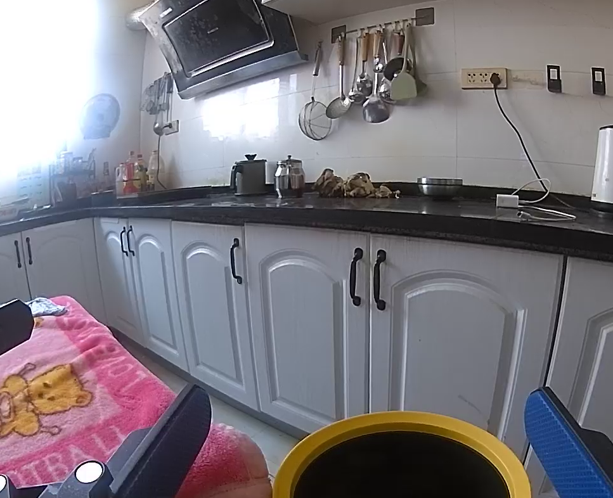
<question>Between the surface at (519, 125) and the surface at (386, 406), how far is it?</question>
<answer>921 mm</answer>
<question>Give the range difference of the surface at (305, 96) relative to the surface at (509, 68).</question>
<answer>528 mm</answer>
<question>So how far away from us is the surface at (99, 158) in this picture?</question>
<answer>2261 mm</answer>
